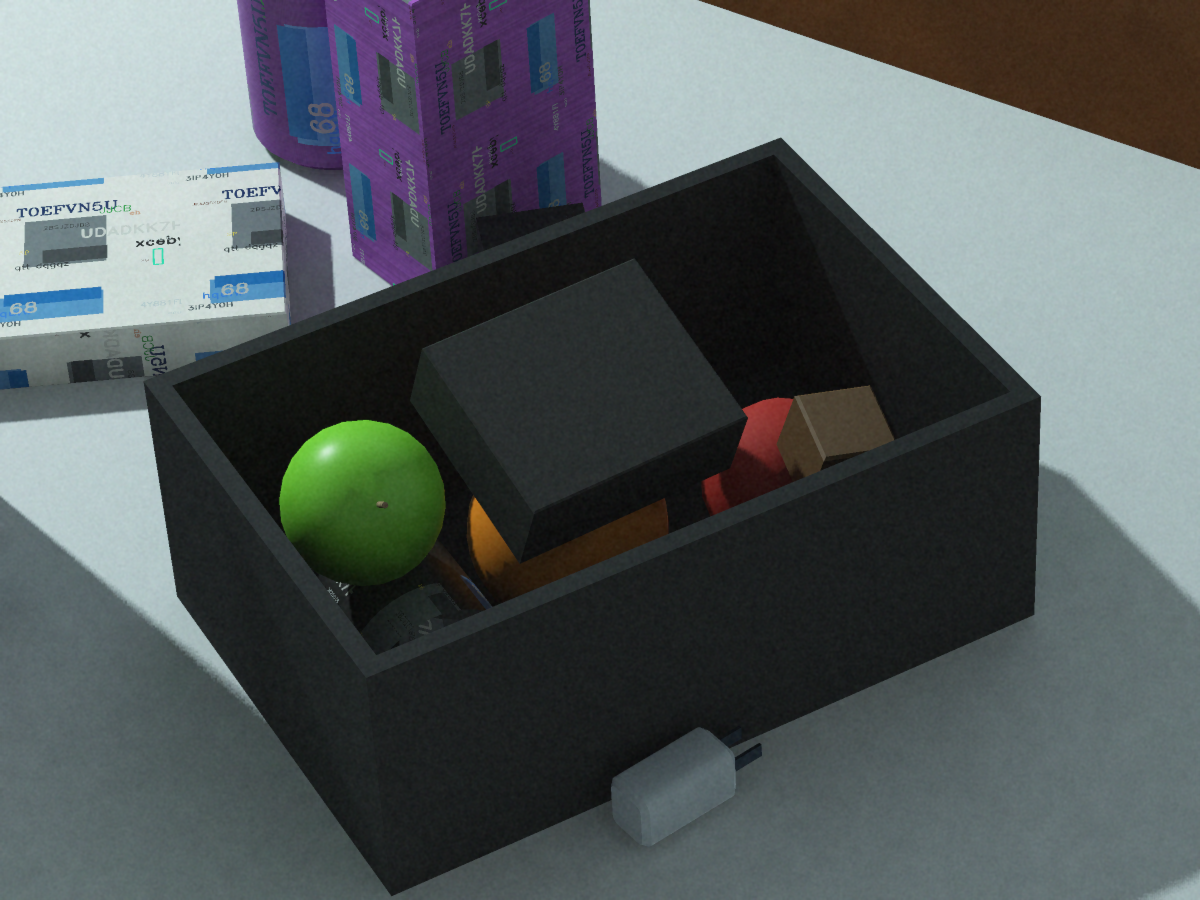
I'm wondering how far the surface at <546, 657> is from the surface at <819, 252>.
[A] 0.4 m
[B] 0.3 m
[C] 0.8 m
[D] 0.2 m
B
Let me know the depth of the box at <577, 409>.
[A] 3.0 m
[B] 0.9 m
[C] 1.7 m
C
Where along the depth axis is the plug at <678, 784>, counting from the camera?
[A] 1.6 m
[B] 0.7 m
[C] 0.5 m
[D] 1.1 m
A
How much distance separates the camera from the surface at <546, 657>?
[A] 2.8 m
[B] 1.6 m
B
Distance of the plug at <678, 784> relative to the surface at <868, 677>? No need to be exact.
0.1 m.
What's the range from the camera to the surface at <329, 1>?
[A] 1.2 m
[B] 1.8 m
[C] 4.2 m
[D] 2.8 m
B
